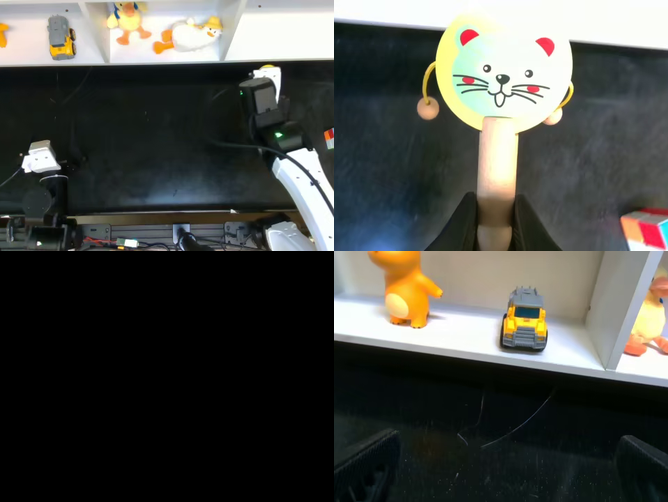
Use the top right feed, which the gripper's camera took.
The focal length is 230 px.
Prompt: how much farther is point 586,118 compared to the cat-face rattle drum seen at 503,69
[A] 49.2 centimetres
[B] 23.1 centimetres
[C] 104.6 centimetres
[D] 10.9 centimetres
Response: [B]

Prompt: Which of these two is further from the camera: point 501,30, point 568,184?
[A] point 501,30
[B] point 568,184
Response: [B]

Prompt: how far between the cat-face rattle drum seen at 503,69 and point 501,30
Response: 1.3 centimetres

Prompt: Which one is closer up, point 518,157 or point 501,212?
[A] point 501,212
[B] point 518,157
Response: [A]

